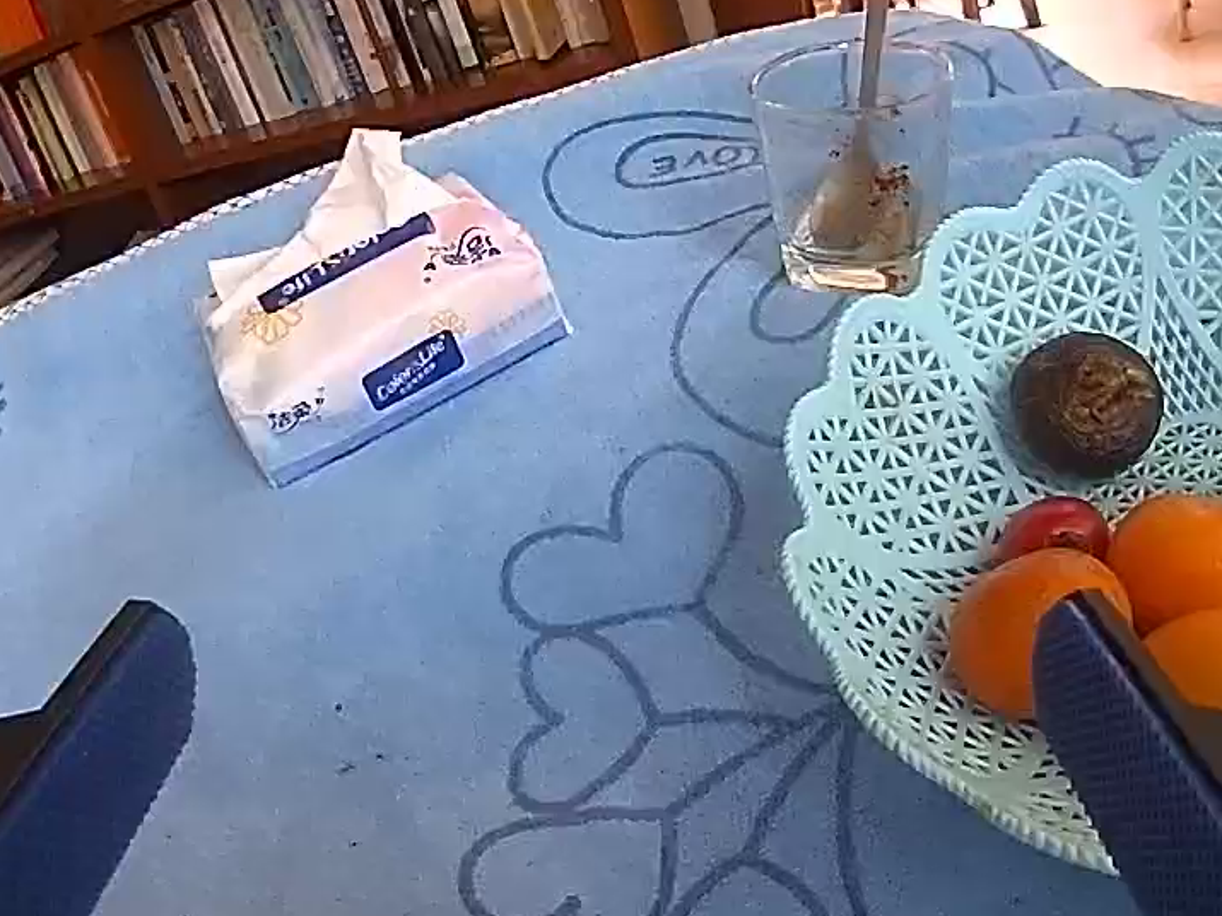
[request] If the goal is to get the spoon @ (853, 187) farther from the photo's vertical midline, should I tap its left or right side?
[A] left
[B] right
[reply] A
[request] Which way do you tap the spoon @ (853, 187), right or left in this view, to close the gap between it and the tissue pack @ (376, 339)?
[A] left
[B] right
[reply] A
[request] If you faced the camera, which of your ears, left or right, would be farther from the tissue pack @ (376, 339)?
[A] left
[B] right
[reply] A
